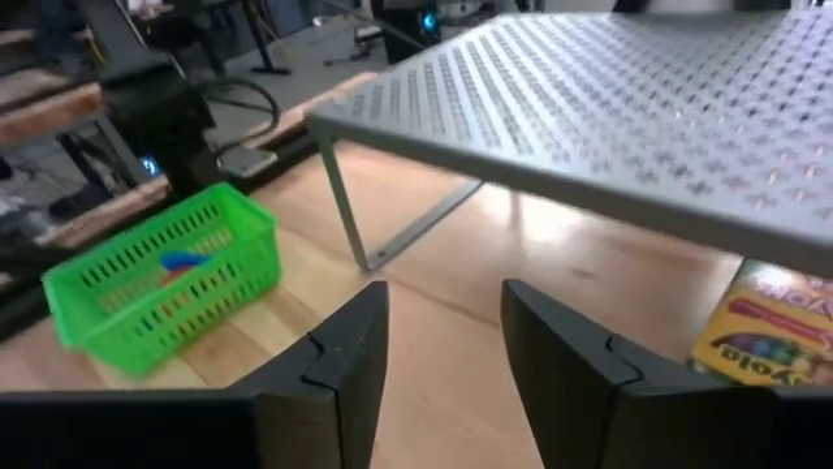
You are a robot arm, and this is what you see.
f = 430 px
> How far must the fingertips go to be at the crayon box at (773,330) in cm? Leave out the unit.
19.4
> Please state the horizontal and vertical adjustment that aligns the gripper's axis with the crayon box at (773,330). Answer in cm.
right by 16.6, down by 6.1
